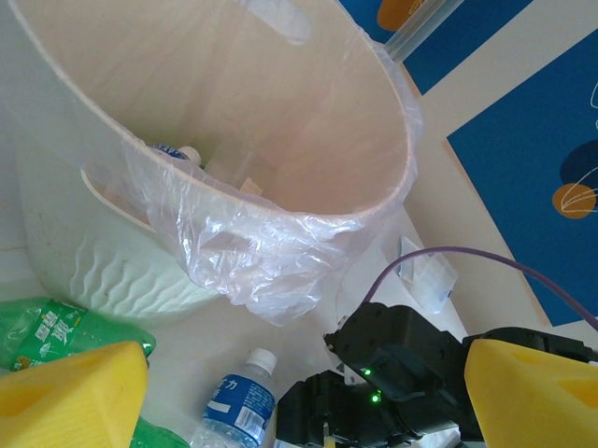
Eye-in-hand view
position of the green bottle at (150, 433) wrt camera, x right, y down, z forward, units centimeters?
-12.6, 17.8, 30.8

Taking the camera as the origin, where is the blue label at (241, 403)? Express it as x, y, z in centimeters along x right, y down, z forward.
-5.7, 17.6, 35.7

